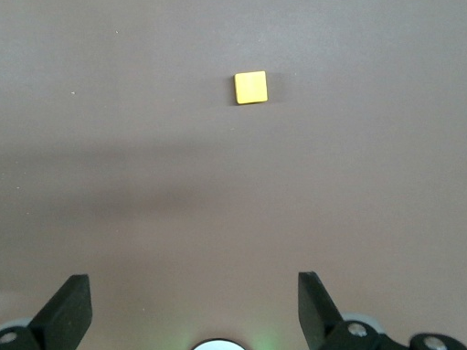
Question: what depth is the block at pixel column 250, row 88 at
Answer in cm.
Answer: The block at pixel column 250, row 88 sits about 60.0 cm away.

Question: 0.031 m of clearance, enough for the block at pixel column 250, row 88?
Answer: No.

